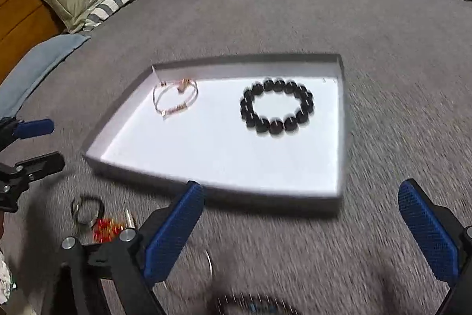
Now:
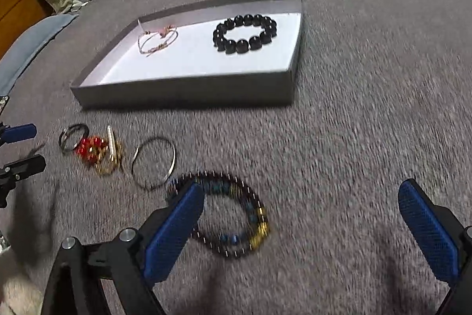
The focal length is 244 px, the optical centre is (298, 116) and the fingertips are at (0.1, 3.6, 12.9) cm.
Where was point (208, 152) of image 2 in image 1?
[250, 271]
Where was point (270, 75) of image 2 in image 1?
[317, 197]
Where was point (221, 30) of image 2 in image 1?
[249, 98]
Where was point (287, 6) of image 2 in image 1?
[323, 71]
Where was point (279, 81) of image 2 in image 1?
[326, 199]
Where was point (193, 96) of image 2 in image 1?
[226, 200]
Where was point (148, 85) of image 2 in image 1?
[173, 182]
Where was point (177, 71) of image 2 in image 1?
[200, 149]
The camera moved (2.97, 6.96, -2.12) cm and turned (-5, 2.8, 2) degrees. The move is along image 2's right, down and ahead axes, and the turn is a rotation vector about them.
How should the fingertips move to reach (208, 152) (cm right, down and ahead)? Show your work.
In image 1: (250, 271)
Lens distortion: too large to triangulate
Estimated depth ≈ 17.2 cm
Right of the camera ≈ -6.7 cm
Down from the camera ≈ 2.7 cm
Offset = (right, down, depth) − fingertips = (-6.7, 2.7, 17.2) − (0.1, 3.6, 12.9) = (-6.8, -0.9, 4.3) cm
Between the fingers? no
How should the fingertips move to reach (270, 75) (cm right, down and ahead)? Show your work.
In image 1: (317, 197)
Lens distortion: small
Without the rotation = (317, 197) rotated by (5, -2.8, -2) degrees = (307, 173)
Disparity in y = 173 − 75 = 98 px
Pixels from centre = 173 − 116 = 57 px
Depth = (focal length × move down − pixels from centre × move ahead) ÷ disparity = (244 × 6.96 − 57 × (-2.12)) ÷ 98 = (1698.24 − (-120.84)) ÷ 98 = 1819.08 ÷ 98 = 18.6 cm
Right of the camera = (x − centre x) × depth ÷ focal length = (270 − 298) × 18.6 ÷ 244 = -2.1 cm
Down from the camera = (y − centre y) × depth ÷ focal length = (75 − 116) × 18.6 ÷ 244 = -3.1 cm
Offset = (right, down, depth) − fingertips = (-2.1, -3.1, 18.6) − (0.1, 3.6, 12.9) = (-2.2, -6.7, 5.7) cm
Between the fingers? no
